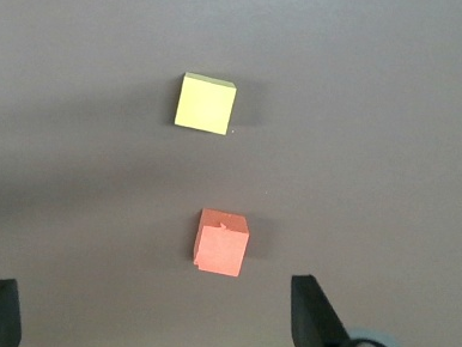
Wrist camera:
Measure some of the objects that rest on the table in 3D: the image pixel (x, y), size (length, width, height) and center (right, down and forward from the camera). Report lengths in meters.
1. orange cube: [222, 239], [0.069, 0.063, 0.059], [-0.016, 0.084, 0.631] m

